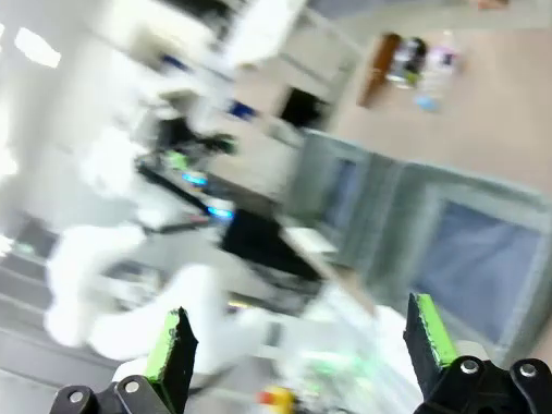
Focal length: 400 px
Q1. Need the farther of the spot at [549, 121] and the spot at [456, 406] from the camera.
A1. the spot at [549, 121]

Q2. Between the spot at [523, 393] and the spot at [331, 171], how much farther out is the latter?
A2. 0.834 metres

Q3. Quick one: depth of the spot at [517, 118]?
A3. 0.590 metres

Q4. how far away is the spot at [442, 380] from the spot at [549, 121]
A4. 0.612 metres

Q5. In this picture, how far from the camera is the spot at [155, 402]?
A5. 0.088 metres

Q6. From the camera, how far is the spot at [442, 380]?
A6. 0.088 metres

